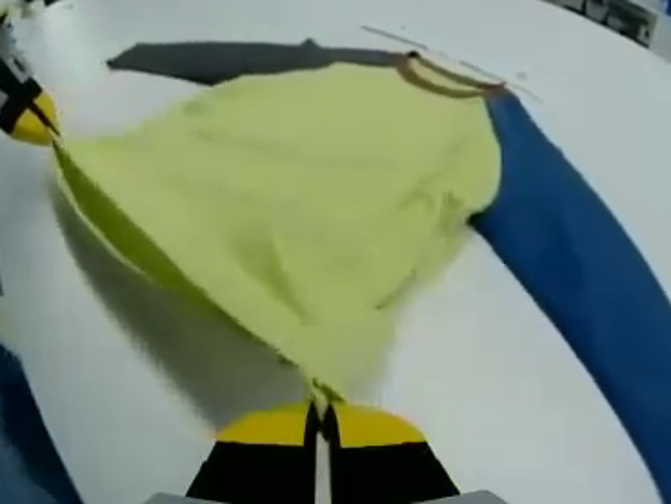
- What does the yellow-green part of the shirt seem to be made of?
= It seems to be made of a soft, thin fabric.
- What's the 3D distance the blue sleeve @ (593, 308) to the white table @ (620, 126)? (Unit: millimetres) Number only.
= 304
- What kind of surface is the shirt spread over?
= It is spread over a smooth white tabletop.
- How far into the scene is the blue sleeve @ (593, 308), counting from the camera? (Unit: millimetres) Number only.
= 220
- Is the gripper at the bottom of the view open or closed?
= It looks closed, with its tips pinched together on the edge of the garment.
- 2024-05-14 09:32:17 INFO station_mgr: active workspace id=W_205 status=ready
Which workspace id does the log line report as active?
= W_205
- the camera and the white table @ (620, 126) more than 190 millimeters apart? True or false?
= True
